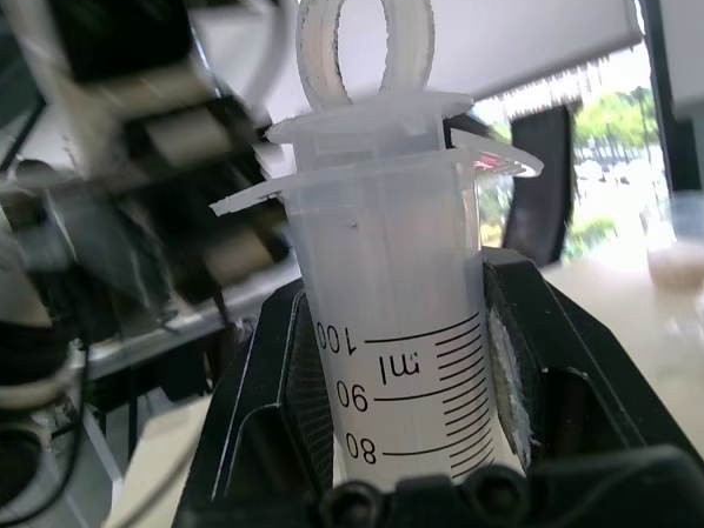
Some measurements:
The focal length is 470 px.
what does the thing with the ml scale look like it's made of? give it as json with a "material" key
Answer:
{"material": "translucent plastic"}
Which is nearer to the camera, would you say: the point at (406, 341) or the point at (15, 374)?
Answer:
The point at (406, 341) is closer to the camera.
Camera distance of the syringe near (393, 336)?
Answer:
Looks like 7.5 cm.
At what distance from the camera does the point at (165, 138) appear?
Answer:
I'd estimate 13.5 cm.
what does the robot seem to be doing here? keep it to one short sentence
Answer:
it seems to be holding or moving a large plastic syringe.
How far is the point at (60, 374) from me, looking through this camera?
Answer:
I'd say 24.3 cm.
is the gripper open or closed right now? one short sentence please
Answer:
it's closed around the object between its jaws.
